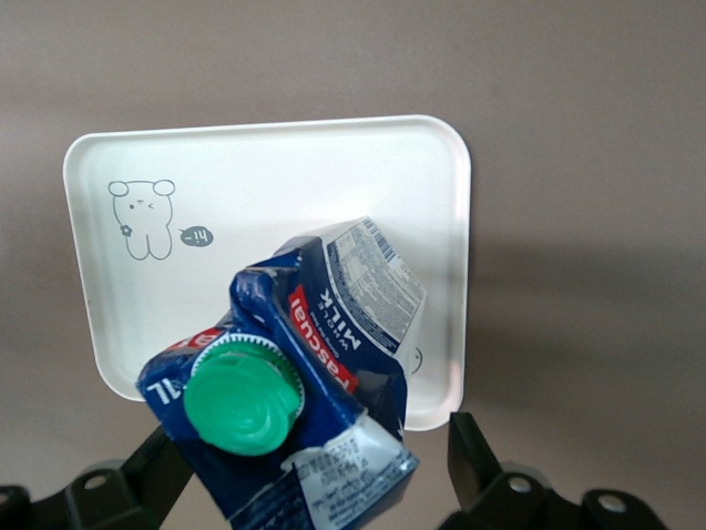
From where the picture was taken, the tray seen at x=264, y=187 is about 31.3cm away.
Pixel x=678, y=265 is at a depth of 26.3cm.
Pixel x=310, y=245 is at a depth of 15.9cm.
